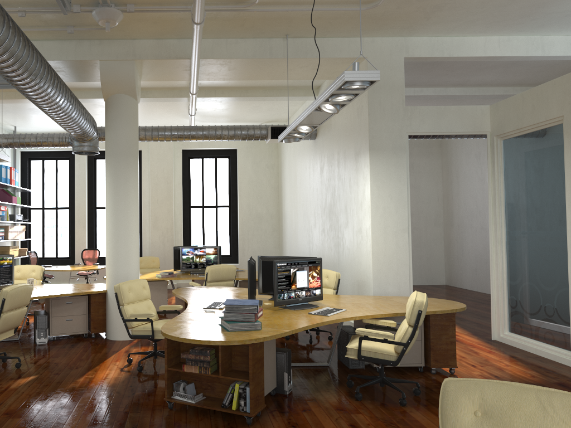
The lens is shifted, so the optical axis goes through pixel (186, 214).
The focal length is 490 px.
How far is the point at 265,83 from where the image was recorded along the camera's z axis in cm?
950

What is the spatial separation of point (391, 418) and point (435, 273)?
11.1m

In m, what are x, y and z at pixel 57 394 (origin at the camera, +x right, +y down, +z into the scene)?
(-1.30, 1.82, 4.98)

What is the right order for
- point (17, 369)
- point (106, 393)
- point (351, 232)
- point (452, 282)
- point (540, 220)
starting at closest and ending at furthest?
point (106, 393)
point (17, 369)
point (540, 220)
point (351, 232)
point (452, 282)

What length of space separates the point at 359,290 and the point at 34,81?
554 cm

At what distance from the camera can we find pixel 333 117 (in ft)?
29.1

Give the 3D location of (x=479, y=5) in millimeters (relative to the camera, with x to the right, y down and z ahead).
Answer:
(3710, -2636, 6258)

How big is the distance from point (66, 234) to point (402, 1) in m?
16.2

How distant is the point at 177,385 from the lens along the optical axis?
179 inches

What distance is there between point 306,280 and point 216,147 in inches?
348

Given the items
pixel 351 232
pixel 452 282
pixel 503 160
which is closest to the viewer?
pixel 503 160

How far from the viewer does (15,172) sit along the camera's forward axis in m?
12.8

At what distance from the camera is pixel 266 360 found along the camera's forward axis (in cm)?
471

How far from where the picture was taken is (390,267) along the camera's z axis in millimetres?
7147

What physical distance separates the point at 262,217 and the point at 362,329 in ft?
31.2

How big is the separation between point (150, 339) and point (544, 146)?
5504 mm

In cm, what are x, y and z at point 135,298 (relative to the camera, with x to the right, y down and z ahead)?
(-63, 105, 610)

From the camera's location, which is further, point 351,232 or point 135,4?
point 351,232

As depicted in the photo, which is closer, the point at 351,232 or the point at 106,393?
the point at 106,393

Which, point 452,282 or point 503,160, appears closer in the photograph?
point 503,160

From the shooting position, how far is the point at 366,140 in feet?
23.9

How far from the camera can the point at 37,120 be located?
12426 mm

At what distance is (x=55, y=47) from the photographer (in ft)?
23.7
